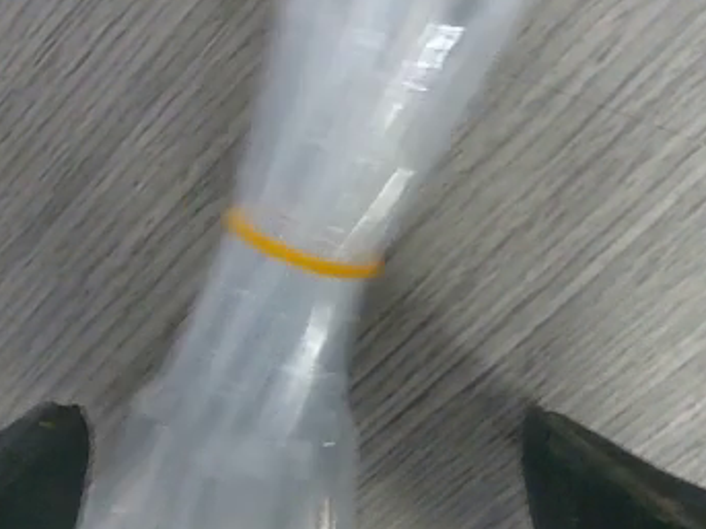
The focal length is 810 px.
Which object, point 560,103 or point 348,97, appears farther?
point 560,103

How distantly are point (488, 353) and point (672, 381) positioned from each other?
0.110ft

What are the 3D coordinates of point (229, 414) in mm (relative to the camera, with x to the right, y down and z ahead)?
(-20, 25, 131)

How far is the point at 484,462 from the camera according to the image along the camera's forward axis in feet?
0.50

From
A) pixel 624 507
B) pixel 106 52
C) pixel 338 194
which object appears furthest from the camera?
pixel 106 52

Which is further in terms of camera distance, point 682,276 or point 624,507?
point 682,276

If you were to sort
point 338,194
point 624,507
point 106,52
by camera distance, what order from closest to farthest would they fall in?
1. point 624,507
2. point 338,194
3. point 106,52

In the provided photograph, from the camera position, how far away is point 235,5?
13.8cm

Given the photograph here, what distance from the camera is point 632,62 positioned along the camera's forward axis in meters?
0.14

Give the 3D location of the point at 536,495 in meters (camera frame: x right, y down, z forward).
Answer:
(0.032, 0.040, 0.138)

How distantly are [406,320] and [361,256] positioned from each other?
0.083 feet

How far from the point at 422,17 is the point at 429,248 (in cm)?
4.3

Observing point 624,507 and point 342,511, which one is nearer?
point 624,507

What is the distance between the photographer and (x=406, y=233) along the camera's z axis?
0.14 meters

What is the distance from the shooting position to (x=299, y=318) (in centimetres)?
12.7

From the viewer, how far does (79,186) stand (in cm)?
14.7

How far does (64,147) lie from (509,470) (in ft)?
0.34

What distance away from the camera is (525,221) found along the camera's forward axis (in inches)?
5.64

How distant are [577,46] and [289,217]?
57mm

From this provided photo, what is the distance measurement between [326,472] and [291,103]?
0.219 ft

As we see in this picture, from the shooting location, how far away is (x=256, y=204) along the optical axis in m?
0.12

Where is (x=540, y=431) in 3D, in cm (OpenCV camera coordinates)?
(3.2, 2.8, 13.6)

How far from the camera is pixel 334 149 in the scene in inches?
4.65
